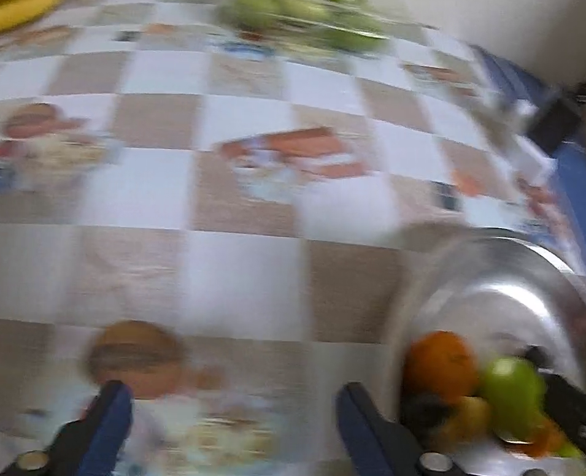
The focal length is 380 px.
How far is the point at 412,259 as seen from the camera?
23.9cm

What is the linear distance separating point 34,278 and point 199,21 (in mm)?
305

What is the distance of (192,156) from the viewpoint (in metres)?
0.239

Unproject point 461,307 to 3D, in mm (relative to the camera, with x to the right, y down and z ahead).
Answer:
(111, 41, 226)

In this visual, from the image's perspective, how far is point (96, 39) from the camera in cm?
29.5

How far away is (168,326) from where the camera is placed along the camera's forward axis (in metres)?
0.180

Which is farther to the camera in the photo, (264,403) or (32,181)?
(32,181)

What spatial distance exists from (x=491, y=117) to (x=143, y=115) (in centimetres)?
36.0

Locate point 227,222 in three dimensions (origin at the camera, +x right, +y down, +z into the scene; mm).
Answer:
(-38, -9, 219)

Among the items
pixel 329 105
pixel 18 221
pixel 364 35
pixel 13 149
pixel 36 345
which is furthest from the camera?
pixel 364 35

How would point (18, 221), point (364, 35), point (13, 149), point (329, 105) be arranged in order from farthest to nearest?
point (364, 35)
point (329, 105)
point (13, 149)
point (18, 221)

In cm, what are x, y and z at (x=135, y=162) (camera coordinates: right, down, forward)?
(-10.0, -5.2, 22.7)

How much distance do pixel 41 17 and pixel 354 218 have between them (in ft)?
1.370

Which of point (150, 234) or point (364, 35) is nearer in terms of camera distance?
point (150, 234)

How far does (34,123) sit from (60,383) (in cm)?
19.8

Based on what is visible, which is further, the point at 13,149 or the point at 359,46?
the point at 359,46

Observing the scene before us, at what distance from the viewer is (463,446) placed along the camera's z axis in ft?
0.598

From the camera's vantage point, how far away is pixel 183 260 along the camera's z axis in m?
0.201

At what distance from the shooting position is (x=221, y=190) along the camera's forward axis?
0.754 feet

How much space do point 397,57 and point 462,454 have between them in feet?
1.257

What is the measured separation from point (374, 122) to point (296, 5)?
0.454 feet

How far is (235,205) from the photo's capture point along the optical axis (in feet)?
0.744

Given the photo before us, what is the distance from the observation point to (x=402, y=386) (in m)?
0.181
